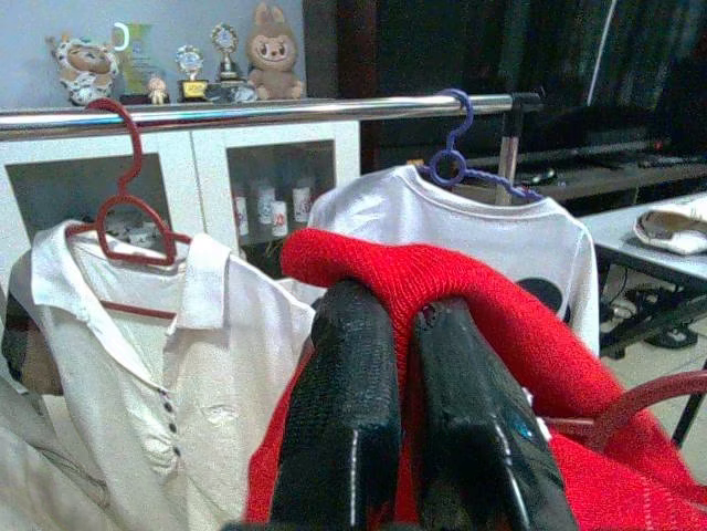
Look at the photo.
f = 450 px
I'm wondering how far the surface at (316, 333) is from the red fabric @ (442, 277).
25 mm
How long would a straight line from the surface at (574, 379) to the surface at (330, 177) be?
985 mm
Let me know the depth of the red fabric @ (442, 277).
83 mm
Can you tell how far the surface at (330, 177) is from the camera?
1053 mm
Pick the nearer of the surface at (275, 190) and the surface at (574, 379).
The surface at (574, 379)
